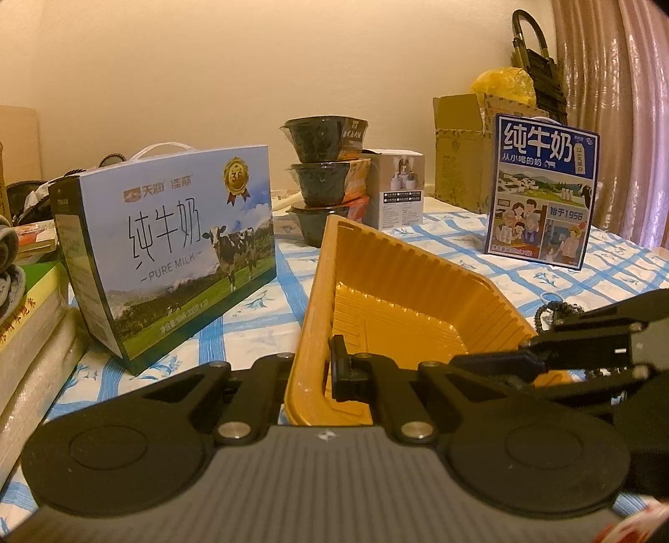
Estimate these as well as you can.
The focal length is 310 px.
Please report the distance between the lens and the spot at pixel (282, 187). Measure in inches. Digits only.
47.1

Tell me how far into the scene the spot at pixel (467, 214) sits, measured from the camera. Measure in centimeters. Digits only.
90.6

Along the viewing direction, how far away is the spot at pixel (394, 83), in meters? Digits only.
1.189

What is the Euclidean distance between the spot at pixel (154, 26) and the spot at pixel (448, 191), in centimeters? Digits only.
132.4

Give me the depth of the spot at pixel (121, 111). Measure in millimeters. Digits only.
898

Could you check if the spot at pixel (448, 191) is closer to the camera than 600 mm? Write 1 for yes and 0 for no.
0

